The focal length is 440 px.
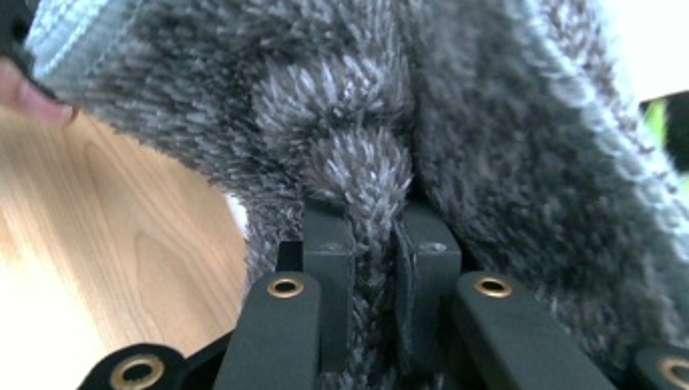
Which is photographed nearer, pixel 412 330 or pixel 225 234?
pixel 412 330

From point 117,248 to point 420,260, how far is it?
16.1 centimetres

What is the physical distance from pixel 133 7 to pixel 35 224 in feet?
0.54

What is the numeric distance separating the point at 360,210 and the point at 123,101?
0.161 feet

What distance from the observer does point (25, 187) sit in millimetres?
198

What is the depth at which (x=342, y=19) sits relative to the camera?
0.08 m

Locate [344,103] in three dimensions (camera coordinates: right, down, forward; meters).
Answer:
(0.000, -0.017, 0.083)

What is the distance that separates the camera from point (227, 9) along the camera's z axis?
0.283ft

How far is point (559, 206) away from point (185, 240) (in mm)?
160

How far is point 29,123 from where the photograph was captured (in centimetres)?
21.4

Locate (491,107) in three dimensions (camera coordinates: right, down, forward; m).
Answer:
(0.026, -0.016, 0.080)

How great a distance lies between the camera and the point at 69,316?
17.5cm

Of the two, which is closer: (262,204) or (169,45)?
(169,45)

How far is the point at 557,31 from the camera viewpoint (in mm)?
75

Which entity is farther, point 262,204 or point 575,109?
point 262,204

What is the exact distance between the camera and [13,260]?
18.3 centimetres

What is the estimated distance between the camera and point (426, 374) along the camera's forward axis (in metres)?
0.09
